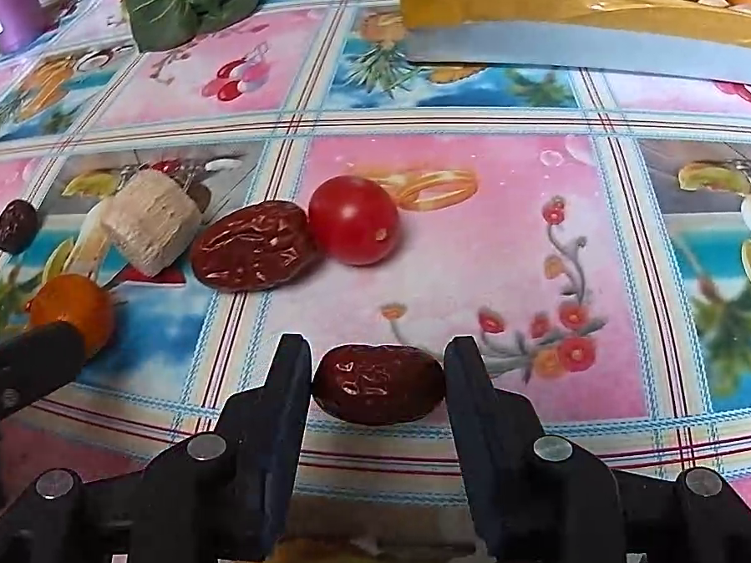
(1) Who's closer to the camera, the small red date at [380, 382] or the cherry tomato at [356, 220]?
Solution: The small red date.
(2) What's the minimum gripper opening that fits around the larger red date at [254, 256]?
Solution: 0.029 meters.
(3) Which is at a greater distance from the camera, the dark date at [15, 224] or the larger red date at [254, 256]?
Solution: The dark date.
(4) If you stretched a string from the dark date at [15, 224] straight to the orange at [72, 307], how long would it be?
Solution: 0.089 meters.
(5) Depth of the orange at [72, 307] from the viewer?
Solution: 0.153 meters.
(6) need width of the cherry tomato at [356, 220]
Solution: 0.031 meters.
